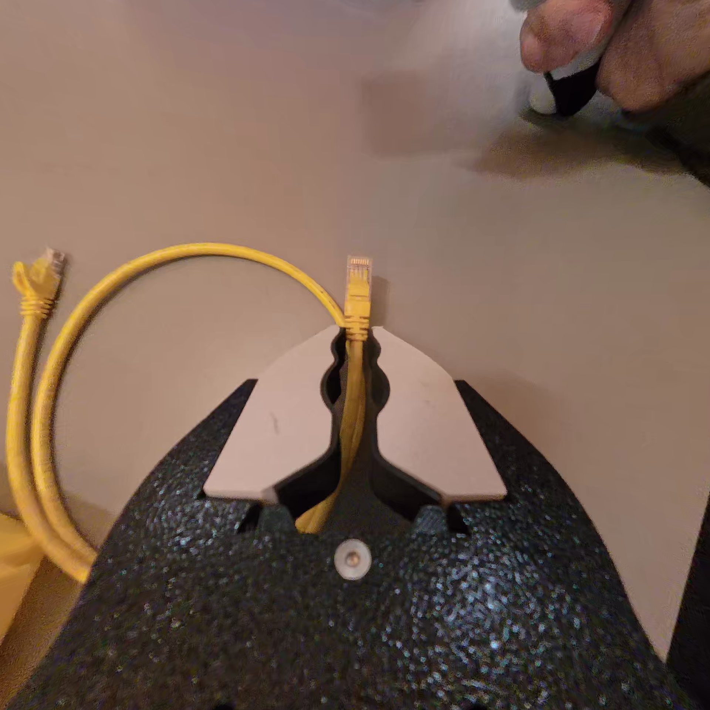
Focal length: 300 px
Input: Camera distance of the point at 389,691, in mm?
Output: 37 millimetres
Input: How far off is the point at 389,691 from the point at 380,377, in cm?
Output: 7.0 centimetres
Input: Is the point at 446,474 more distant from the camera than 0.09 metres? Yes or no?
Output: no
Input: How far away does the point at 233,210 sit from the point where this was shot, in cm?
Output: 17.3 centimetres
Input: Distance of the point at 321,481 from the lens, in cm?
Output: 7.1 centimetres
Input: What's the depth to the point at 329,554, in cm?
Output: 5.0 centimetres
